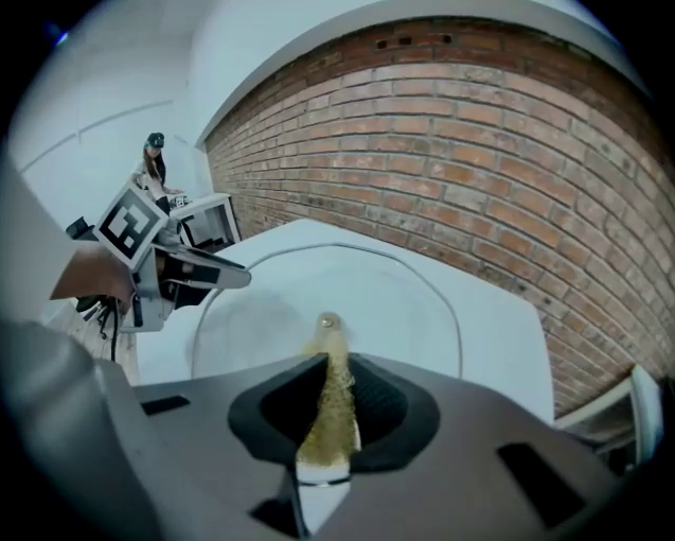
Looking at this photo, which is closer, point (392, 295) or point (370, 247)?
point (392, 295)

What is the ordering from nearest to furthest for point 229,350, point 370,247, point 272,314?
point 229,350
point 272,314
point 370,247

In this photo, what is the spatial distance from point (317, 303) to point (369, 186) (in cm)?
44.3

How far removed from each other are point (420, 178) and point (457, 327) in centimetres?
40.2

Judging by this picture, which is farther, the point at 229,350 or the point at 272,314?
the point at 272,314

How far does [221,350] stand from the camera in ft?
0.62

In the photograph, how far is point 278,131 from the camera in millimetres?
622

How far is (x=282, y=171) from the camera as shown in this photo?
0.73 meters

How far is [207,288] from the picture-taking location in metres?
0.16

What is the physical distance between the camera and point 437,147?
325mm

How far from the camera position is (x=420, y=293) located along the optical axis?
0.28m

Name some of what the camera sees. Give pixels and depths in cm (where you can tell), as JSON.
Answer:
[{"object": "thin yellow sponge", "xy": [330, 423]}, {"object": "tan knob", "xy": [327, 318], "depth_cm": 21.9}]

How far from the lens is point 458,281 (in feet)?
1.03

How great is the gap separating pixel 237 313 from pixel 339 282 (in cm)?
19.4

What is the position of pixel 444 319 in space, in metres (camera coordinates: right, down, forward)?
(0.182, 0.083, 0.234)

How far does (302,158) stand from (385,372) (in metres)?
0.80

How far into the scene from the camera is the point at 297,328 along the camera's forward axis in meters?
0.23

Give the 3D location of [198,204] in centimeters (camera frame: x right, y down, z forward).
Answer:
(-126.5, -60.9, 113.4)
